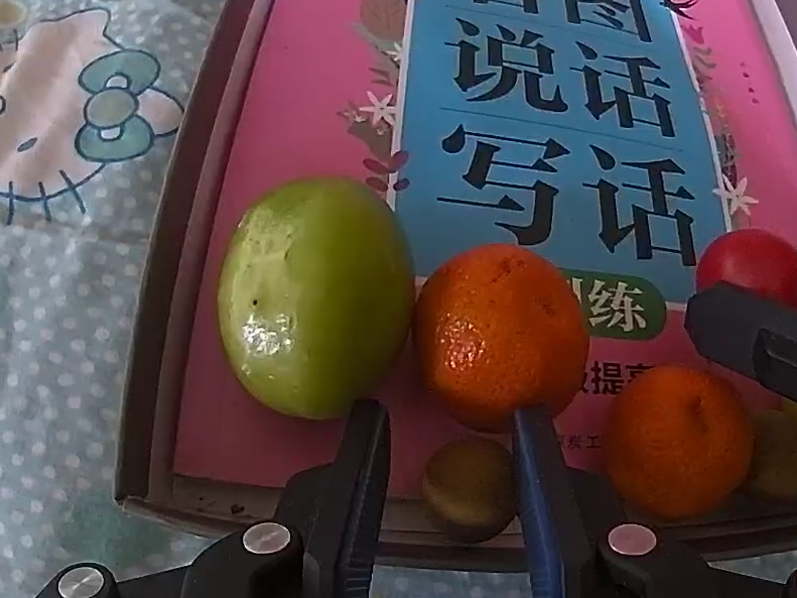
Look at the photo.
Is the large green fruit seen at column 315, row 281 narrow enough to go between the gripper's fingers at their full opening of 2 centimetres? Yes or no? no
Starting at the small brownish-green fruit seen at column 467, row 491 in the picture, would you move down or up to reach the large green fruit seen at column 315, row 281? up
Answer right or left: where is the cherry tomato seen at column 752, row 258 relative to the small brownish-green fruit seen at column 467, row 491 in the photo? right
The large green fruit seen at column 315, row 281 is where the small brownish-green fruit seen at column 467, row 491 has to end up. Which way does it move, left or right? left
Please state whether the cherry tomato seen at column 752, row 258 is down or up from the small brownish-green fruit seen at column 467, row 491 in the image frame. up
